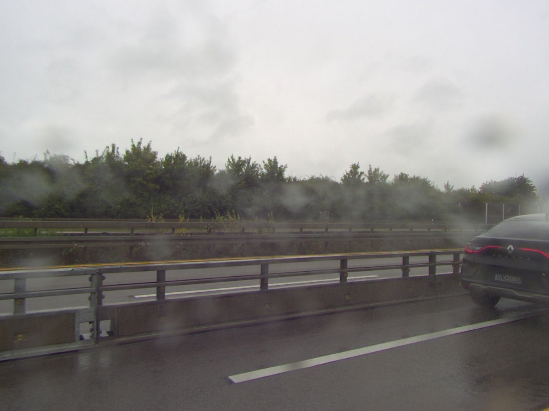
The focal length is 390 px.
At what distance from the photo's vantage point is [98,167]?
3575 centimetres

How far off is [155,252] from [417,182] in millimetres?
55494

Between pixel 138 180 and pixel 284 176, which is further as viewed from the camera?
pixel 284 176

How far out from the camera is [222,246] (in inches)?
536

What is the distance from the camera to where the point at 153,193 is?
38.8 meters

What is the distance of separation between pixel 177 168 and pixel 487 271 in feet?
121

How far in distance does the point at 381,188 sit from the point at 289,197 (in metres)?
17.4

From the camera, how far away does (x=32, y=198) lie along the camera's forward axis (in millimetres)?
31192

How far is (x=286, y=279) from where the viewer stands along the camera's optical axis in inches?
336

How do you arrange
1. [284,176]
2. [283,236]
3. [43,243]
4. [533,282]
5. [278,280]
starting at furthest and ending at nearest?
[284,176] → [283,236] → [43,243] → [278,280] → [533,282]

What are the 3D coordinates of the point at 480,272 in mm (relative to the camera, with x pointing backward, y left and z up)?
(-5543, -2768, -876)

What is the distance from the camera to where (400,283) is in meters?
7.04

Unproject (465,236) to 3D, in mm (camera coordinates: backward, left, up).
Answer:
(-5749, -2658, -422)

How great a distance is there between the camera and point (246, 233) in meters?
13.9

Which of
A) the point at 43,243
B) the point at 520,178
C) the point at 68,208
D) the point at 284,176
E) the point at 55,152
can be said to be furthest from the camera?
the point at 520,178

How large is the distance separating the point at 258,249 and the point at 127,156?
27563mm

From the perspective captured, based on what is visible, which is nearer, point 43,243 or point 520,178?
point 43,243

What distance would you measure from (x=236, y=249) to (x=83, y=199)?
83.9 feet

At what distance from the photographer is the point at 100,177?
3603 cm

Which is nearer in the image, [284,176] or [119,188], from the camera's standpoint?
[119,188]

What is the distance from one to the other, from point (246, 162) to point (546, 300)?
41.3 m

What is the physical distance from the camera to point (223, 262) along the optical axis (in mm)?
10648

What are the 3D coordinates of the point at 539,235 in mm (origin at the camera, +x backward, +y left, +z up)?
(-5214, -3314, -367)
